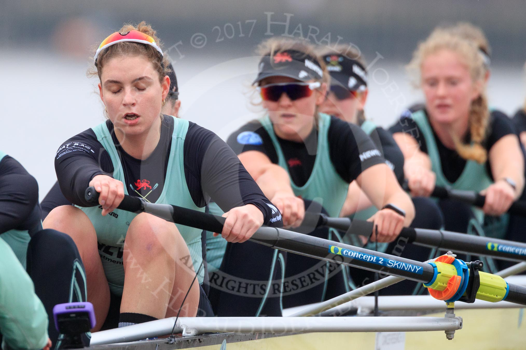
deeper object, the reflective sunglasses @ (288, 90) vs the black oar shaft @ (285, 240):
reflective sunglasses
the female rower in foreground @ (149, 177) physical width (m):
0.4
the black long-sleeve undershirt @ (198, 169) distance to camera (m):
2.0
